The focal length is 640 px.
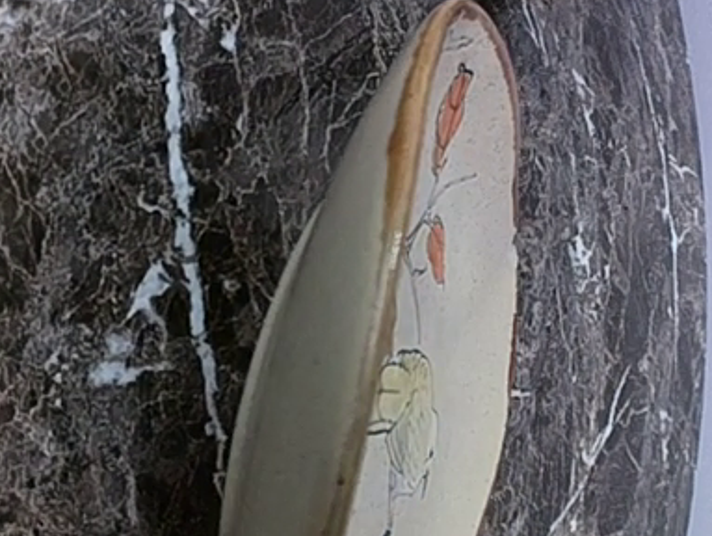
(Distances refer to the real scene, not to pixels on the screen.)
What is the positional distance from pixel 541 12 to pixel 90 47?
291 mm

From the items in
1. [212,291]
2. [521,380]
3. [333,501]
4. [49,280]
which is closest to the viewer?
[333,501]

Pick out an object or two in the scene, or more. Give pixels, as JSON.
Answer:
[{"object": "plate", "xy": [417, 389]}]

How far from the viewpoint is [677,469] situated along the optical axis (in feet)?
1.506

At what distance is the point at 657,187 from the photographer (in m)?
0.458

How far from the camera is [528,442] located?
1.046ft

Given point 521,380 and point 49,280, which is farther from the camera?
point 521,380

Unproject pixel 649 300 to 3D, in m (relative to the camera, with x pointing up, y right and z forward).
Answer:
(-0.022, 0.213, 0.430)

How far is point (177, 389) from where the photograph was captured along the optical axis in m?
0.197

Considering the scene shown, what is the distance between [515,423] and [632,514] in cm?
17.7

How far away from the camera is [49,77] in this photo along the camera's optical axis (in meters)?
0.176

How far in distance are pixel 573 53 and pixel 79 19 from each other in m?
0.319

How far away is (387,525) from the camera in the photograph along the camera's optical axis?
0.500 feet

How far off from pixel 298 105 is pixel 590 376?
242 mm

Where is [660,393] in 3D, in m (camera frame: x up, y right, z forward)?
(-0.091, 0.231, 0.438)

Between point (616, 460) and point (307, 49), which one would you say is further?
point (616, 460)

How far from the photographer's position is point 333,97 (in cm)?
25.1

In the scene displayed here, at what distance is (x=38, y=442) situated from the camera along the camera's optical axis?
0.165 m
